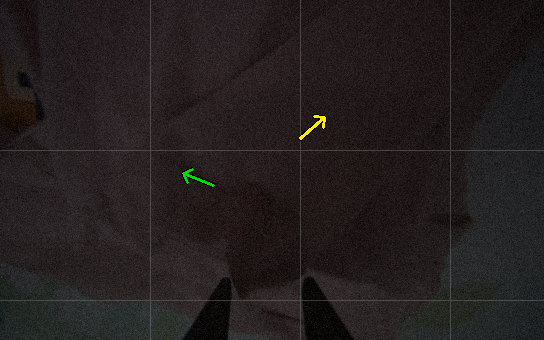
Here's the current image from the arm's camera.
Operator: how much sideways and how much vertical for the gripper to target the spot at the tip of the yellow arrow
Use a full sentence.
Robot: The planar move that aligns the end effector with the spot at the tip of the yellow arrow is 3 centimetres right and 7 centimetres up.
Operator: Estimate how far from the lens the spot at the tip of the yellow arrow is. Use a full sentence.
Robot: From the look of it, the spot at the tip of the yellow arrow is 8 centimetres from the camera.
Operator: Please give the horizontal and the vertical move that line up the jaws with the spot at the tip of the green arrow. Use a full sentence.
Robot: The end effector points straight at the spot at the tip of the green arrow after shifting 4 centimetres left and 5 centimetres up.
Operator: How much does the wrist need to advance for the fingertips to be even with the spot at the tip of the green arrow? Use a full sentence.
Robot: For the fingertips to be even with the spot at the tip of the green arrow, the arm must advance 2 centimetres.
